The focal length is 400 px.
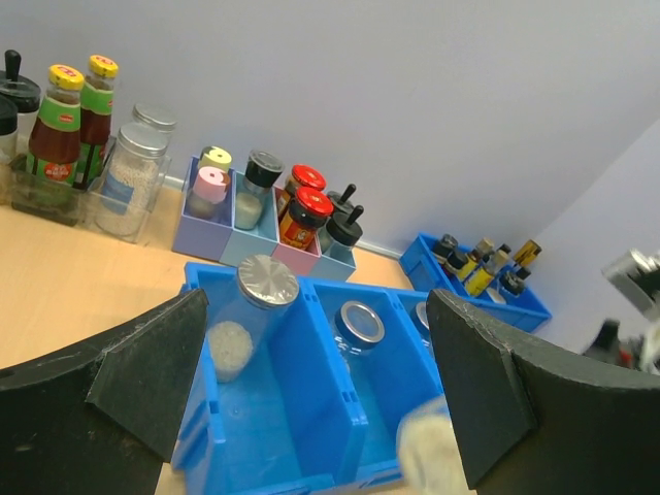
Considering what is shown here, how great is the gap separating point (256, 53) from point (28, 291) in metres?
0.447

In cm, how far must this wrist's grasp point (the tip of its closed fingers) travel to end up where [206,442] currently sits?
24.5

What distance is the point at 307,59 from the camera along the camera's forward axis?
63.5 cm

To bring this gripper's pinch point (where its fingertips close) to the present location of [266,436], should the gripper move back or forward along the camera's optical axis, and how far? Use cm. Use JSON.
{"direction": "forward", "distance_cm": 30.7}

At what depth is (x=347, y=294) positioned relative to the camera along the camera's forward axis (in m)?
0.558

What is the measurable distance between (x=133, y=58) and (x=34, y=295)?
0.365 meters

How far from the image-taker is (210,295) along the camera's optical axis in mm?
461

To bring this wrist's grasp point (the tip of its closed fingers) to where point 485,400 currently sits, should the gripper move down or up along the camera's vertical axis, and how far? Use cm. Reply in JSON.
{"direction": "down", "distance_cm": 2.0}

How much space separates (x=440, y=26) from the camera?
64.2cm

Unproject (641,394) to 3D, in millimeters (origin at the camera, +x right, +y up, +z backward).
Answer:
(38, -17, -49)

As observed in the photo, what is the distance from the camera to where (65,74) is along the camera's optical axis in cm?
43.4

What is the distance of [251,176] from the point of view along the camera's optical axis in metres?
0.657

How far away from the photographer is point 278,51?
0.619m

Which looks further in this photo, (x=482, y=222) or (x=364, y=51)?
(x=482, y=222)

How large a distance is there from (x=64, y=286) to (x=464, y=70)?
68.8 centimetres

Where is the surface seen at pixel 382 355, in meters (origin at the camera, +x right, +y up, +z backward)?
(0.072, -0.149, -0.591)

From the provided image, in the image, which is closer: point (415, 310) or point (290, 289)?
point (290, 289)

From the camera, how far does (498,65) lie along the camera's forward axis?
703 millimetres

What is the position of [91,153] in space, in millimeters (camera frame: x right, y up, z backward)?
(-330, 137, -546)

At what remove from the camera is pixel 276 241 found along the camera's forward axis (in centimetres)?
61.4

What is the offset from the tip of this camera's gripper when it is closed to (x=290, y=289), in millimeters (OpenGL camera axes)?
(-38, -21, -271)

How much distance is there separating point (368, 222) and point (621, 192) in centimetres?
55.5

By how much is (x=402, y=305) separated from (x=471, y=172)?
0.378 meters

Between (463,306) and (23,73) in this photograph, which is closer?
(463,306)

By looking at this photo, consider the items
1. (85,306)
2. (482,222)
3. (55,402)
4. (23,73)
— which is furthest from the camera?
(482,222)

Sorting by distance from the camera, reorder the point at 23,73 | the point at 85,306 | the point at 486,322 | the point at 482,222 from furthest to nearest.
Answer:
the point at 482,222
the point at 23,73
the point at 85,306
the point at 486,322

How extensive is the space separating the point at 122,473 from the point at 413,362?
1.589ft
